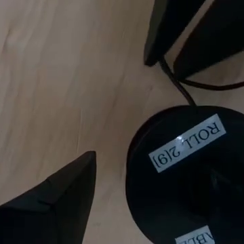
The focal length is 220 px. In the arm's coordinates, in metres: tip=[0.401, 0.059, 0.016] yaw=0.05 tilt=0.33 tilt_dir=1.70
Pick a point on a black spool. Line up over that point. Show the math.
Black spool: pixel (204, 172)
Where the gripper would land: (144, 162)
Error right in the image ≈ 0.024 m
Error up in the image ≈ 0.000 m
Image right, in the arm's axes = (cos(yaw), sin(yaw)) = (cos(0.05), sin(0.05)) = (0.999, 0.050)
Image up, in the arm's axes = (-sin(yaw), cos(yaw)) = (-0.050, 0.999)
Move = error right * image right + error up * image up = 0.024 * (0.999, 0.050) + 0.000 * (-0.050, 0.999) = (0.024, 0.001) m
Target = tip + move = (0.401, 0.059) + (0.024, 0.001) = (0.425, 0.060) m
Length of the move = sqrt(0.024^2 + 0.001^2) = 0.024 m
Lined up to begin with (within 0.02 m)? 0.024 >= 0.02, so no
